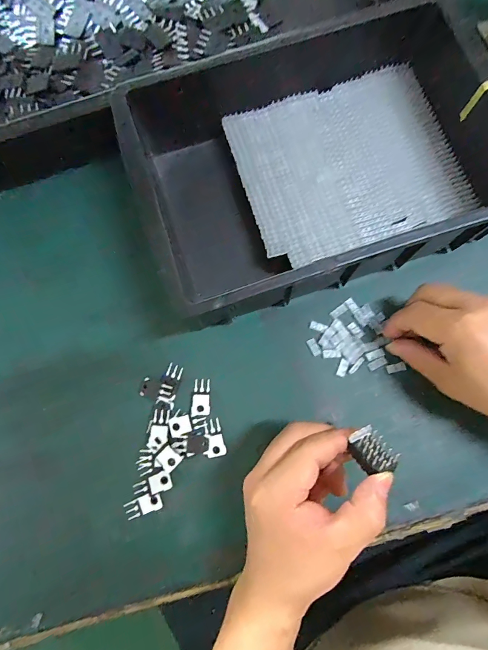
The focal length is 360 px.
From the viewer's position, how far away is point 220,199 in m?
0.353

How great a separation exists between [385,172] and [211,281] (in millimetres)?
185

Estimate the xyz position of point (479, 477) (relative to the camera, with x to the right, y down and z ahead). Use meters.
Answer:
(0.195, 0.126, 0.300)

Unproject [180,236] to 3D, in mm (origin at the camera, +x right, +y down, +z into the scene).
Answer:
(-62, -86, 352)

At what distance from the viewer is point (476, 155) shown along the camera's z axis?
0.997 feet

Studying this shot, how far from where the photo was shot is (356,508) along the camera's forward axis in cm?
22.6

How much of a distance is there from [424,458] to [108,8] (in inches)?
22.13

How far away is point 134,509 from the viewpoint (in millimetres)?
298

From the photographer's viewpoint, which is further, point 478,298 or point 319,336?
point 319,336

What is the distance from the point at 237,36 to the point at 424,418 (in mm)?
430

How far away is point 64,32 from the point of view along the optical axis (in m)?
0.398

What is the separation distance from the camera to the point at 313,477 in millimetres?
237

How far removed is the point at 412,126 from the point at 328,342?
216 mm

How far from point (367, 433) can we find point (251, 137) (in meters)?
0.277

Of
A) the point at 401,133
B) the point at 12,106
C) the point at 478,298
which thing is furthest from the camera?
the point at 12,106

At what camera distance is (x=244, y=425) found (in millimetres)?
316

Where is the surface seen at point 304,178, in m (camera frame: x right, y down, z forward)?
(0.055, -0.133, 0.328)

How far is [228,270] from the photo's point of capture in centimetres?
34.3

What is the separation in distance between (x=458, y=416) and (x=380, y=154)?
0.787 ft

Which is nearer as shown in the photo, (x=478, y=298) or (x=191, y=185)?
(x=478, y=298)

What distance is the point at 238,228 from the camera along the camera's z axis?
35.1 centimetres

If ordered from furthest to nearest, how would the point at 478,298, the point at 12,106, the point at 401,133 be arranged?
the point at 12,106, the point at 401,133, the point at 478,298
